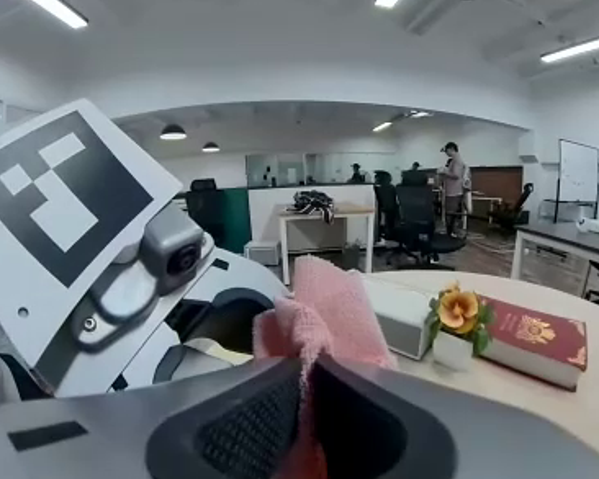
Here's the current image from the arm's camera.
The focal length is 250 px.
### Could you work out the distance between the spot at (401, 188) and the spot at (95, 290)? I need it in cm. Leave out the unit.
279

### I want to know how far the spot at (427, 201) is from the spot at (257, 98). I need it in cm. Leave out the unit.
249

### what is distance of the spot at (333, 260) to the camera
I need it in cm. Leave out the unit.
316

### How far are the spot at (333, 260) and the spot at (241, 232) from each other? I need it in cm. Leave out the unit.
128

